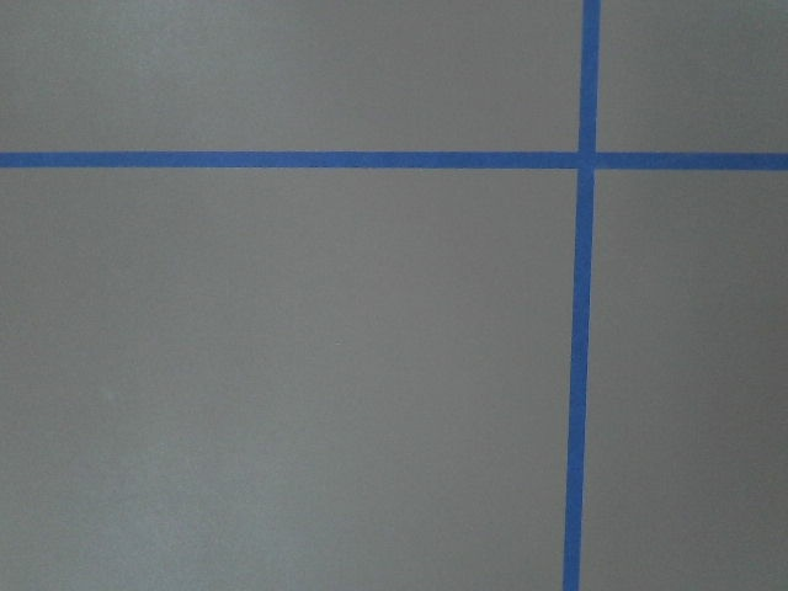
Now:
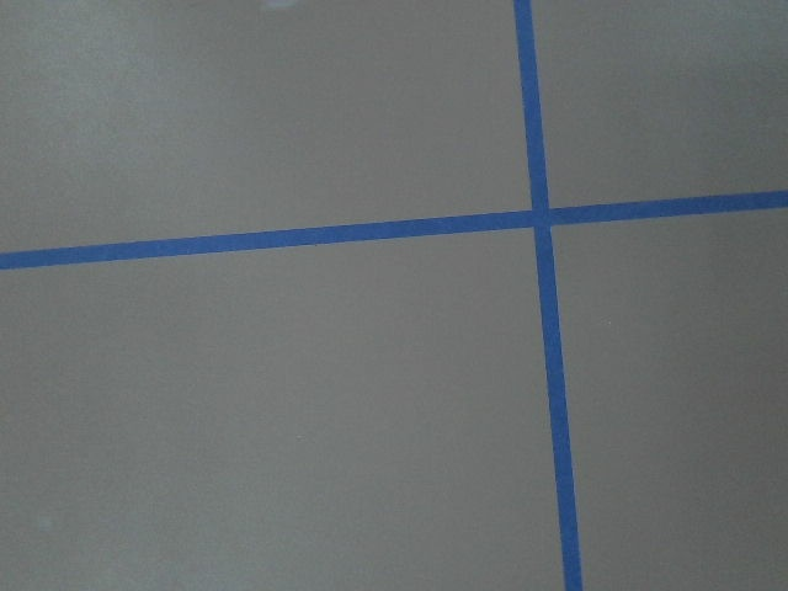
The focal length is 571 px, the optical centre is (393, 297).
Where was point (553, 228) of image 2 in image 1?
[597, 172]
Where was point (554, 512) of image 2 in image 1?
[563, 439]
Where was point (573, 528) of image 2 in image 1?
[578, 455]
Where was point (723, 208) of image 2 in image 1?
[771, 167]
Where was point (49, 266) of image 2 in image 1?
[121, 167]
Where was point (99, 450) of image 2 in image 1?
[157, 338]
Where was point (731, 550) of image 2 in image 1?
[727, 493]
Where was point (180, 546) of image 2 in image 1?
[223, 429]
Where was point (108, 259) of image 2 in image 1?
[174, 165]
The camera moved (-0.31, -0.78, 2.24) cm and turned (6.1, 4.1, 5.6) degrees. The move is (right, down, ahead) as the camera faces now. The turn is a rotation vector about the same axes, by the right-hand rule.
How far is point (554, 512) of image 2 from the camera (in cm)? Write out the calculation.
In image 1: (563, 439)
Lens distortion: small
Corrected for the turn = (563, 439) rotated by (-6.1, -4.1, -5.6) degrees = (540, 486)
Shift in y = 486 - 512 = -26 px
Pixels from centre = 486 - 297 = 189 px
Depth = (focal length * move down - pixels from centre * move ahead) / shift = (571 * (-0.78) - 189 * 2.24) / (-26) = (-445.38 - 423.36) / (-26) = -868.74 / (-26) = 33.4 cm
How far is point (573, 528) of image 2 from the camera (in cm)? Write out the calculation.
In image 1: (578, 455)
Lens distortion: small
Corrected for the turn = (578, 455) rotated by (-6.1, -4.1, -5.6) degrees = (557, 501)
Shift in y = 501 - 528 = -27 px
Pixels from centre = 501 - 297 = 204 px
Depth = (focal length * move down - pixels from centre * move ahead) / shift = (571 * (-0.78) - 204 * 2.24) / (-27) = (-445.38 - 456.96) / (-27) = -902.34 / (-27) = 33.4 cm
